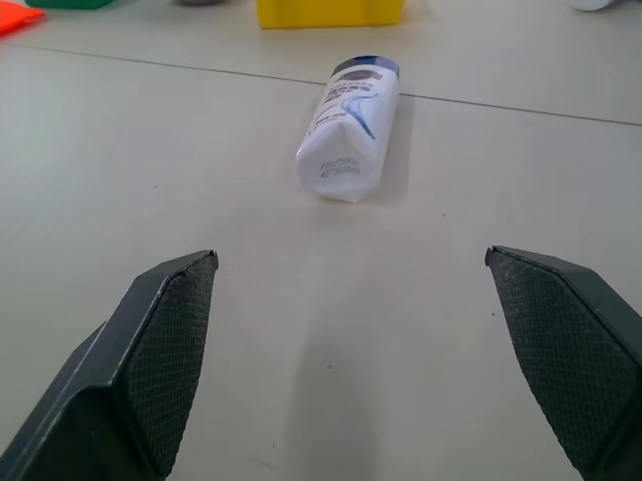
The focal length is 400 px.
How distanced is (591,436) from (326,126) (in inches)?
6.18

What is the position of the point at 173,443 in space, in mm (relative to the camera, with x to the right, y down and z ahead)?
(-25, 36, 68)

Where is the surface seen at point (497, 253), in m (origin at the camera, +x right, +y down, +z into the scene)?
(0.045, 0.003, 0.098)

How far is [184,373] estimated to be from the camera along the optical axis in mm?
74

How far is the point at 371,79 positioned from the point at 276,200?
0.302 feet

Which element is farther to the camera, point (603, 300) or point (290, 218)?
point (290, 218)

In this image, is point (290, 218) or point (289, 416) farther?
point (290, 218)

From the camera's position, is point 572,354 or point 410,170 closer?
point 572,354

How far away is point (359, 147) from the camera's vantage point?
0.628 ft

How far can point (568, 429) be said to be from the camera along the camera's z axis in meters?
0.068

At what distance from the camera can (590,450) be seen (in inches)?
2.50

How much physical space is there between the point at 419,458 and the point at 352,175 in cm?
12.9

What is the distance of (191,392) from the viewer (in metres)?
0.077

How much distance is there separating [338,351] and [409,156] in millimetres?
136

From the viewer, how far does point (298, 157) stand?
7.70 inches

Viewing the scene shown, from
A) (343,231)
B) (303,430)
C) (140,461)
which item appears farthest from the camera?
(343,231)

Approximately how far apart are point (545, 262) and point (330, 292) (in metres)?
0.090

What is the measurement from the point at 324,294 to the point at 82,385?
110 mm

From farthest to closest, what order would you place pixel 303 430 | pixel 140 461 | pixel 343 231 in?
pixel 343 231 → pixel 303 430 → pixel 140 461

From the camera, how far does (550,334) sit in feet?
0.244

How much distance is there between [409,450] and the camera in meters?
0.116

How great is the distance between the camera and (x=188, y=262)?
85 millimetres

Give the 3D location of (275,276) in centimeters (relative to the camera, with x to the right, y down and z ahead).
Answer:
(-1.7, 1.5, 16.7)
